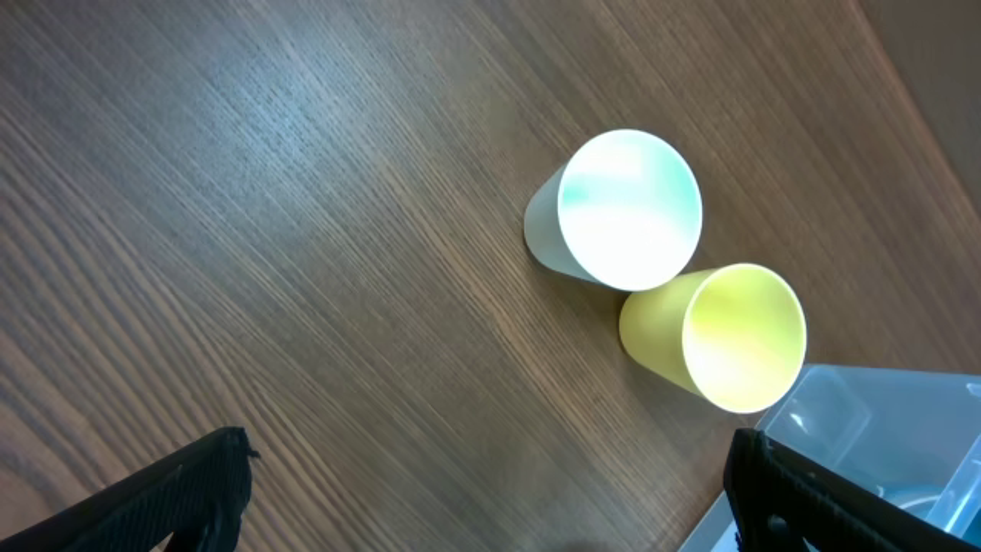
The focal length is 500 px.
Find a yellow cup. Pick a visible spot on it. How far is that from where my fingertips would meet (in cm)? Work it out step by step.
Where the fingertips would meet: pixel (486, 452), depth ≈ 9.5 cm
Yellow cup: pixel (713, 328), depth ≈ 31.0 cm
Forward = object depth - fingertip depth = 31.0 - 9.5 = 21.5 cm
Right of the fingertips ≈ 14.0 cm
Down from the fingertips ≈ -0.1 cm
Distance = √(forward² + right² + down²) = √(21.5² + 14.0² + (-0.1)²) = 25.7 cm
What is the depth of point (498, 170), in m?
0.308
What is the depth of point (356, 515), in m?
0.284
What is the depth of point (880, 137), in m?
0.387
